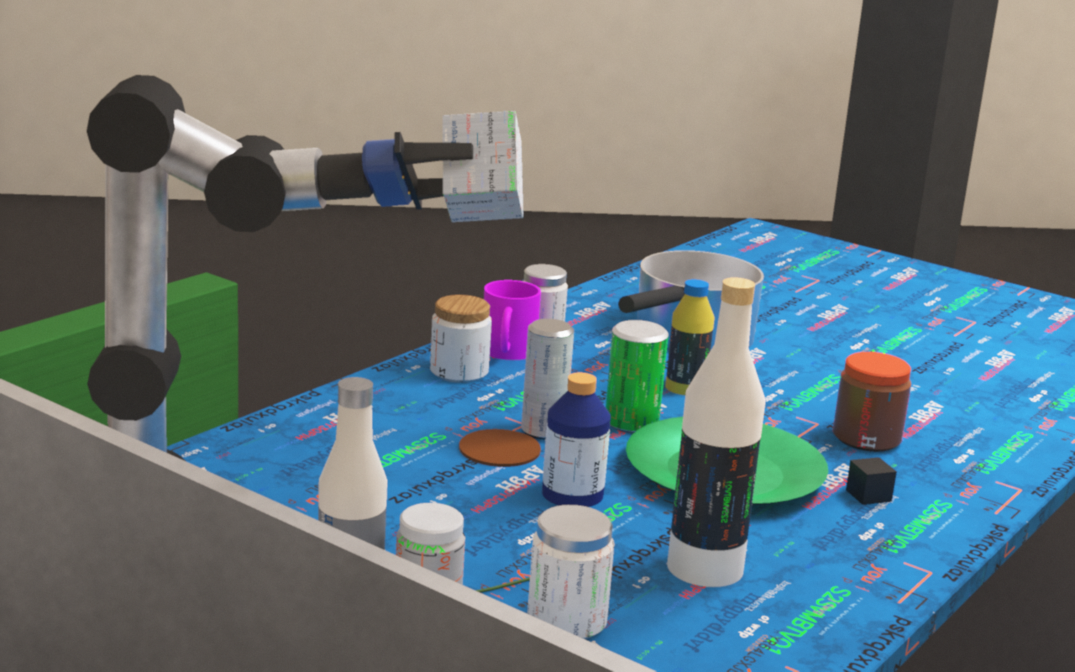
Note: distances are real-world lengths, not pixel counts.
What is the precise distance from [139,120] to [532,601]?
0.570 m

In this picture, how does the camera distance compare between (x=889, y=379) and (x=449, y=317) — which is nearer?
(x=889, y=379)

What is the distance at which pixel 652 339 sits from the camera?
180.1 cm

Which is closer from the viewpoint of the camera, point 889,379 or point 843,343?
point 889,379

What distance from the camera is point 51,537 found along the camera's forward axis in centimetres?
144.8

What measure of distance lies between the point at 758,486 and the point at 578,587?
0.404m

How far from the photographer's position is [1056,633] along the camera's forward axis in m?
2.973

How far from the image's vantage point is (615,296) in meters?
2.303

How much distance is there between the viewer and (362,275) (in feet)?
15.304

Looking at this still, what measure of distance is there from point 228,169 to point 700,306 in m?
0.688

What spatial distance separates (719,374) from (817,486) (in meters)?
0.305

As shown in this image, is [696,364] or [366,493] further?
[696,364]

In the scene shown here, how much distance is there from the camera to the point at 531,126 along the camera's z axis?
5.325 meters

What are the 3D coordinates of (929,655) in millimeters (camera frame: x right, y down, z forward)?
(725, 591, 2869)

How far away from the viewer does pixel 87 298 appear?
432.8 cm

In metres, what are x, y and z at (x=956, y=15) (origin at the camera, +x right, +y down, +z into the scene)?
(0.964, -0.738, 3.571)

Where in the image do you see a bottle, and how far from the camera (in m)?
[576,445], 1.625 m

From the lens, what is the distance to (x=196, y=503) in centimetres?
130.3
